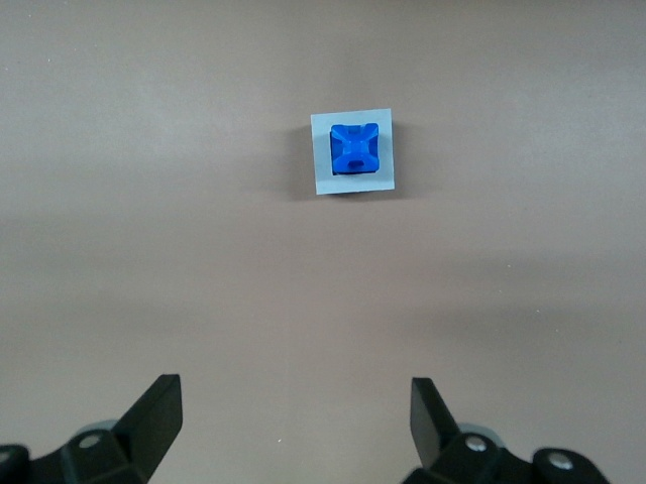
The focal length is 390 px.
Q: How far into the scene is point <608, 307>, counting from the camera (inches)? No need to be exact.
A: 22 in or so.
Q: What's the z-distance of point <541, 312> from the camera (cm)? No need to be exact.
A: It's about 55 cm away.
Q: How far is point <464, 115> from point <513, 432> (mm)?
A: Approximately 472 mm.
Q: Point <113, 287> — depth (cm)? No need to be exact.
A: I'd say 56 cm.
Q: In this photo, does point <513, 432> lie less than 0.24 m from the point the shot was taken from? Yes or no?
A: no
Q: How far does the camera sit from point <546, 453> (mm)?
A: It's about 96 mm away.
